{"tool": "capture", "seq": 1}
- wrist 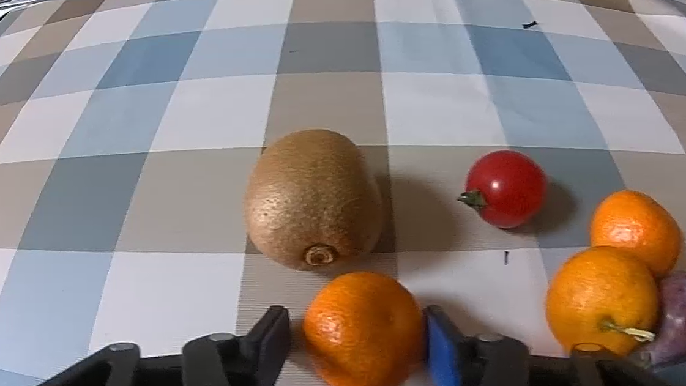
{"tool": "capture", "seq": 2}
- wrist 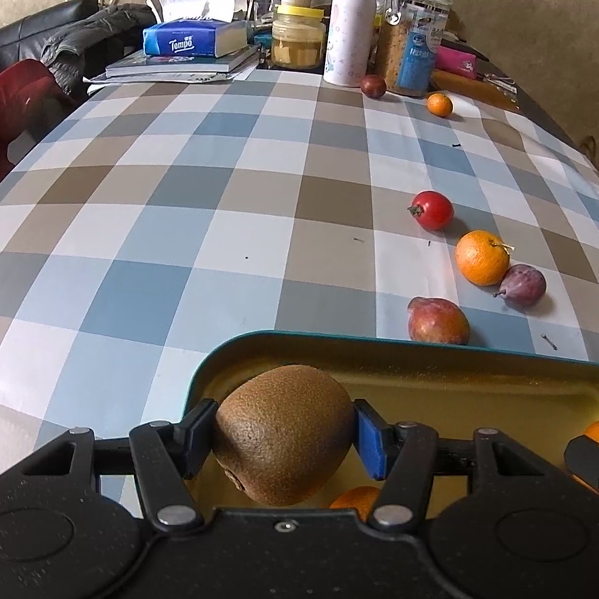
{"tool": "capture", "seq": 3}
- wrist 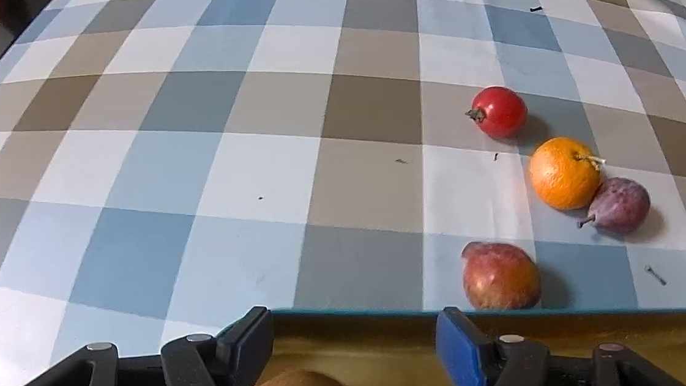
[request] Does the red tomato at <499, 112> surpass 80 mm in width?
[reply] no
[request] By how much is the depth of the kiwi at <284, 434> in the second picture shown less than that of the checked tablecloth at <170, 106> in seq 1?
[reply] 129 mm
